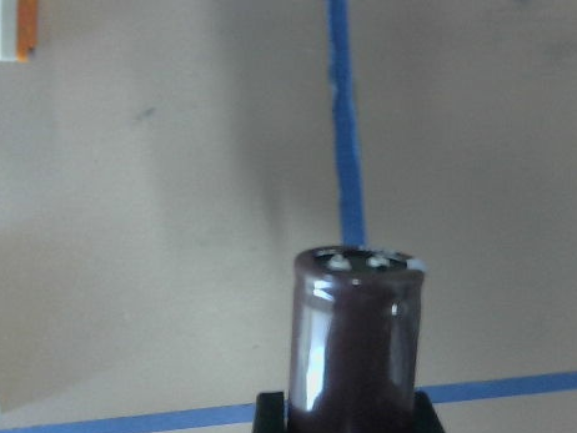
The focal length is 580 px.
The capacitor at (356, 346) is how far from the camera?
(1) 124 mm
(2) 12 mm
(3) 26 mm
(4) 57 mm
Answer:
1
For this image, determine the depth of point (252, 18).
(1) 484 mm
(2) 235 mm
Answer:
2
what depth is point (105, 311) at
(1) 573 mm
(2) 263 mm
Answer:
2
